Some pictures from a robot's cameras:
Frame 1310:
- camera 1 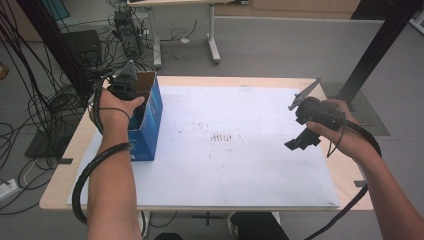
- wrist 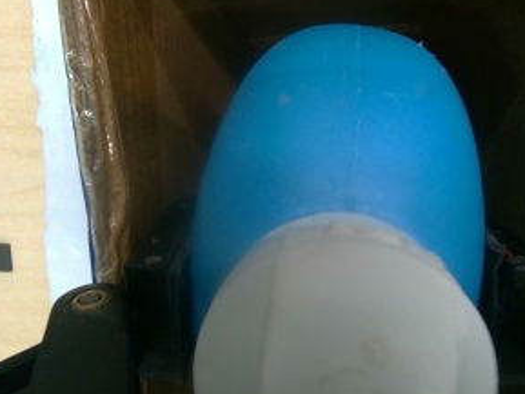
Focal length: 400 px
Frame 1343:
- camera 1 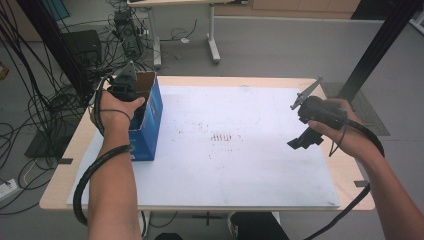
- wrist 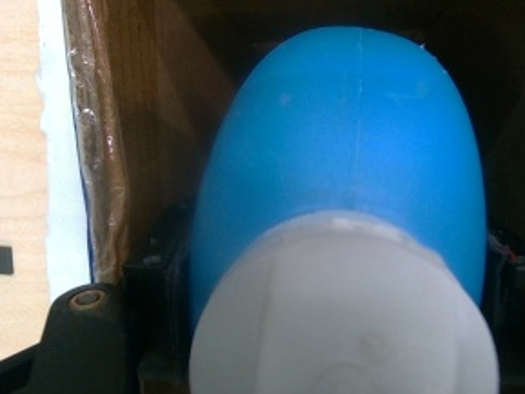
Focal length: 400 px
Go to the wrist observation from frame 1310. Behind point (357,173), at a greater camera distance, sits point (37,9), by 7.2 inches.
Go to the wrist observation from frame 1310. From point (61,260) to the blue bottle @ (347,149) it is 10.2 inches.
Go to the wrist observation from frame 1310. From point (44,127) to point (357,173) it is 9.8 inches.
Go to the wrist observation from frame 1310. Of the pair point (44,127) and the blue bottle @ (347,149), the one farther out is point (44,127).
